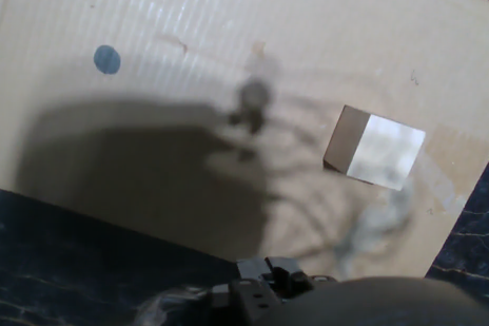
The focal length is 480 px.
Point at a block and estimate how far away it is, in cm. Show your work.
Location: (374, 144)
Opposite edges: (362, 180), (384, 118)
Size in the image = √((384 − 362)² + (180 − 118)²) = 66 px
Real size ≈ 5.0 cm
Distance = focal length × real size ÷ size in the image = 480 × 5.0 ÷ 66 = 36.4 cm
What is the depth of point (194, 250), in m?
0.43
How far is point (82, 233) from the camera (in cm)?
42.1
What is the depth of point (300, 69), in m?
0.40
